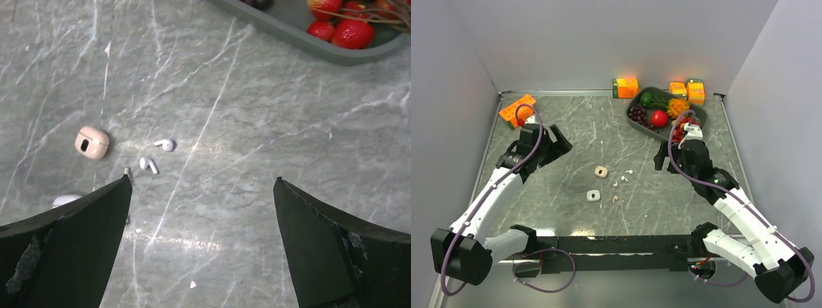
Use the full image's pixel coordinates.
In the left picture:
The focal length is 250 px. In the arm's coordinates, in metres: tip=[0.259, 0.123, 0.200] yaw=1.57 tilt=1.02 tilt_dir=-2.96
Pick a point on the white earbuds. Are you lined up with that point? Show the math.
White earbuds: pixel (165, 144)
Where the gripper would land if lowered vertically: (249, 183)
Error right in the picture ~ -0.114 m
Error up in the picture ~ 0.054 m
Picture right, in the arm's axes = (cos(yaw), sin(yaw)) = (cos(1.57), sin(1.57)) = (0.001, 1.000)
Picture up, in the arm's axes = (-sin(yaw), cos(yaw)) = (-1.000, 0.001)
Move = error right * picture right + error up * picture up = -0.114 * (0.001, 1.000) + 0.054 * (-1.000, 0.001) = (-0.054, -0.114) m
Target = tip + move = (0.259, 0.123) + (-0.054, -0.114) = (0.205, 0.009) m
Distance to move = sqrt((-0.054)**2 + (-0.114)**2) = 0.126 m
Lined up (within 0.02 m)? 0.126 >= 0.02, so no
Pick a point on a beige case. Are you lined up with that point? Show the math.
Beige case: pixel (91, 141)
Where the gripper would land if lowered vertically: (249, 183)
Error right in the picture ~ -0.228 m
Error up in the picture ~ 0.061 m
Picture right, in the arm's axes = (cos(yaw), sin(yaw)) = (cos(1.57), sin(1.57)) = (0.001, 1.000)
Picture up, in the arm's axes = (-sin(yaw), cos(yaw)) = (-1.000, 0.001)
Move = error right * picture right + error up * picture up = -0.228 * (0.001, 1.000) + 0.061 * (-1.000, 0.001) = (-0.061, -0.228) m
Target = tip + move = (0.259, 0.123) + (-0.061, -0.228) = (0.198, -0.105) m
Distance to move = sqrt((-0.061)**2 + (-0.228)**2) = 0.236 m
Lined up (within 0.02 m)? 0.236 >= 0.02, so no
